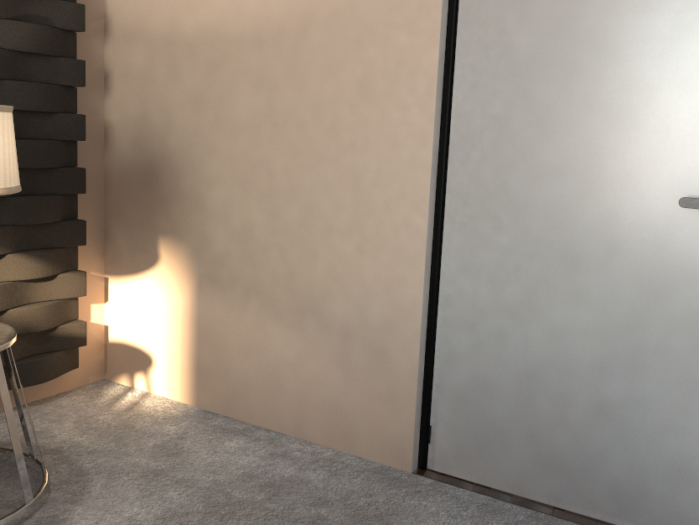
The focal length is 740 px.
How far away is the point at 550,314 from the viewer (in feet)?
7.07

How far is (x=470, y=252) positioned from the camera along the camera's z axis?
2.27 m

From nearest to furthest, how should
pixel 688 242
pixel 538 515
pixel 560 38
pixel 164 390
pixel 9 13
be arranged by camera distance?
pixel 688 242, pixel 560 38, pixel 538 515, pixel 9 13, pixel 164 390

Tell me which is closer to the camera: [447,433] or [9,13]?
[447,433]

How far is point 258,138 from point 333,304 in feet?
2.10

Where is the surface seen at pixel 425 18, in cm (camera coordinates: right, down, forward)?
(23, -74, 221)

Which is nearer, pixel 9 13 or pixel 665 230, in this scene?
pixel 665 230

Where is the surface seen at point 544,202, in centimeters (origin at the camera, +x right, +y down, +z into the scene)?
(57, -18, 212)

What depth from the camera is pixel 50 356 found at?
2864 millimetres

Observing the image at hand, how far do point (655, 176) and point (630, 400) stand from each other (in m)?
0.64

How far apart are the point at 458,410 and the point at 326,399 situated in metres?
0.48

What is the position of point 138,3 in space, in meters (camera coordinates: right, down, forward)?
(-0.79, -0.98, 2.85)

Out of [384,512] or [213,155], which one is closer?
[384,512]

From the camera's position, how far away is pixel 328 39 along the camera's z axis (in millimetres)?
2404

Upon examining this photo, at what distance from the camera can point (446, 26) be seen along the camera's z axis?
2212mm

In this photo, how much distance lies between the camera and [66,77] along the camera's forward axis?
109 inches

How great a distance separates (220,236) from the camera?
276 centimetres

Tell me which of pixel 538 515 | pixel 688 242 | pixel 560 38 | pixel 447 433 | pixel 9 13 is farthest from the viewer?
pixel 9 13

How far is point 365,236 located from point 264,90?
0.64m

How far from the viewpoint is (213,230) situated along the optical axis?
2.78 meters

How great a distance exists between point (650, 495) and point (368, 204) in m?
1.21

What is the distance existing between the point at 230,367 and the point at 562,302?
1296mm

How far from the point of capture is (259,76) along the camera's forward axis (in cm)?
257
